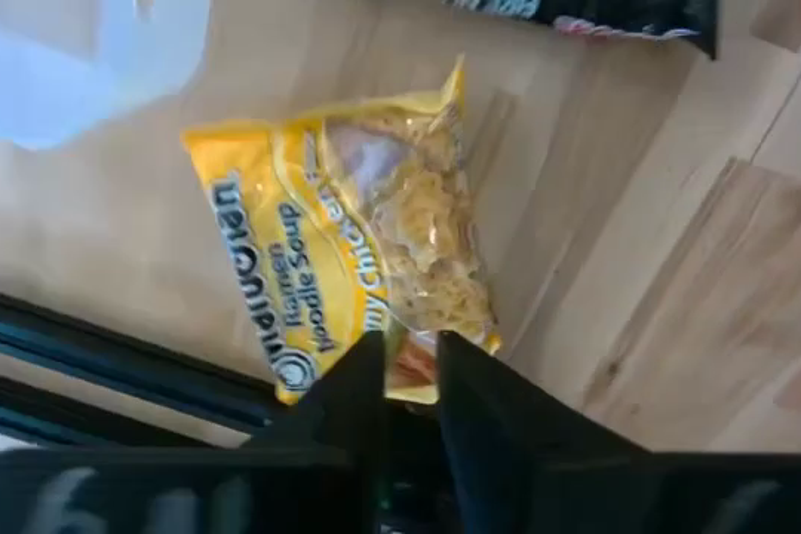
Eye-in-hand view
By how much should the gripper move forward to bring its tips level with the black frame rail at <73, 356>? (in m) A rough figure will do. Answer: 0.11 m
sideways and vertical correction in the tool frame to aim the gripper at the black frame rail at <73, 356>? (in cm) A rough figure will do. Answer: left 16 cm and down 6 cm
